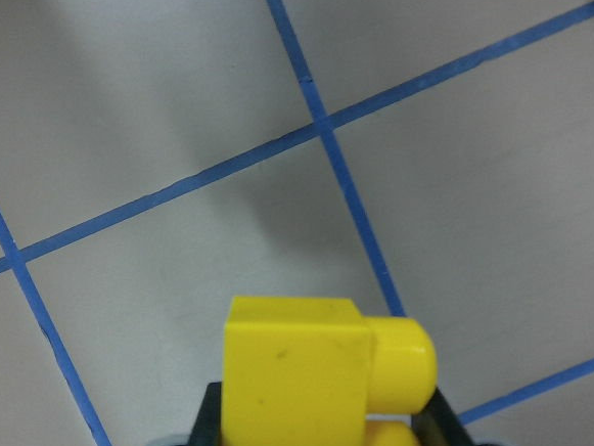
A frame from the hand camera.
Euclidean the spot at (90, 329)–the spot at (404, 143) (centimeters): 26.1
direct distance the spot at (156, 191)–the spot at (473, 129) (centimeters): 22.7
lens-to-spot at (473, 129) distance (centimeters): 33.6
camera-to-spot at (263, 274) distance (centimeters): 34.0
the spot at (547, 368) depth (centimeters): 35.2
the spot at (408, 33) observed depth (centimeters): 32.9
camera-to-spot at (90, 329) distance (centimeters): 33.9
